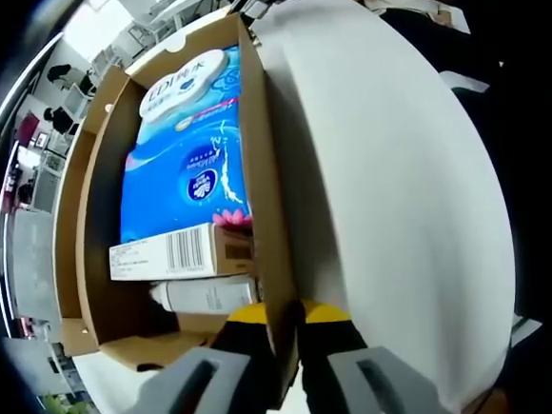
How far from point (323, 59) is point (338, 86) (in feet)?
0.19

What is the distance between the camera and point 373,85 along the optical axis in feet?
0.55

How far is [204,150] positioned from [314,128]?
0.10m

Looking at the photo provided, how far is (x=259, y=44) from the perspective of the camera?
0.777 ft

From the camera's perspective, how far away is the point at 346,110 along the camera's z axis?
16.8cm

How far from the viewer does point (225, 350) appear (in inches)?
2.31

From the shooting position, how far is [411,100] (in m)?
0.15

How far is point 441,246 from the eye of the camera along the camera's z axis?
0.12 meters

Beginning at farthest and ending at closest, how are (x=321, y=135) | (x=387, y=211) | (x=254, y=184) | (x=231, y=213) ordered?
(x=321, y=135) > (x=387, y=211) > (x=231, y=213) > (x=254, y=184)

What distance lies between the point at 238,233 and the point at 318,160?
0.09 m

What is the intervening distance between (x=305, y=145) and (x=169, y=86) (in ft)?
0.50

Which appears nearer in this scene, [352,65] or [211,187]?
[211,187]

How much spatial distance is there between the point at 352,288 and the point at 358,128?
5.35 inches

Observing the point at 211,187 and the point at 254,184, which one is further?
the point at 211,187

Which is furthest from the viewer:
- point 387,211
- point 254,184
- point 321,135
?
point 321,135

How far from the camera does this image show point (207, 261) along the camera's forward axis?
0.320ft

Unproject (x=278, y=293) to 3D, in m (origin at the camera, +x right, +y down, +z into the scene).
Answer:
(0.001, 0.040, 0.086)

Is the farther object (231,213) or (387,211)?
(387,211)

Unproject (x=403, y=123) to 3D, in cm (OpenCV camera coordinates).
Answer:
(11.9, -8.1, 15.0)

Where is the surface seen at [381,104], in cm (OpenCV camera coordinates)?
(10.3, -10.3, 16.1)

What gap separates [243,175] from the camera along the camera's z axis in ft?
0.37

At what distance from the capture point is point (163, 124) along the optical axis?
153 mm

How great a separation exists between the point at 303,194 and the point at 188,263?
10.1 cm
